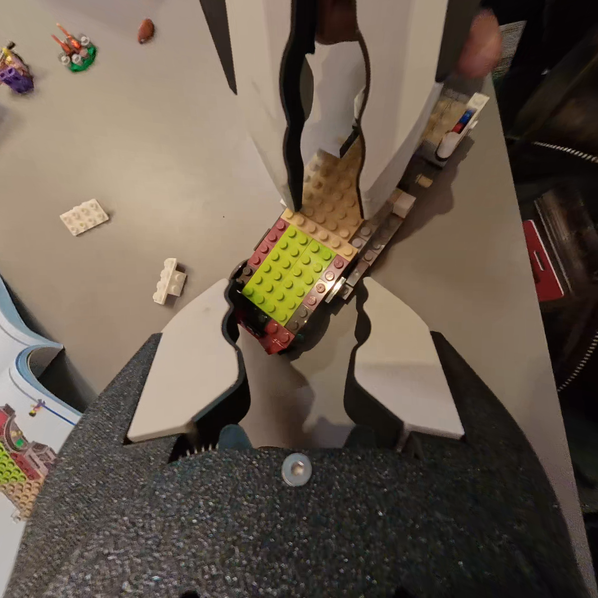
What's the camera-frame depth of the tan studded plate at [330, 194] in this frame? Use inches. 5.5 inches
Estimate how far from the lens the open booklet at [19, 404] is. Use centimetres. 14.3 centimetres
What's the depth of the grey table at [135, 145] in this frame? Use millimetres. 200 millimetres
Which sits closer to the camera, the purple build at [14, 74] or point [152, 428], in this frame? point [152, 428]
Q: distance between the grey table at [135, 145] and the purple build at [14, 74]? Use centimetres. 13.6 centimetres
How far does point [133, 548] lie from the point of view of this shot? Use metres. 0.040 metres
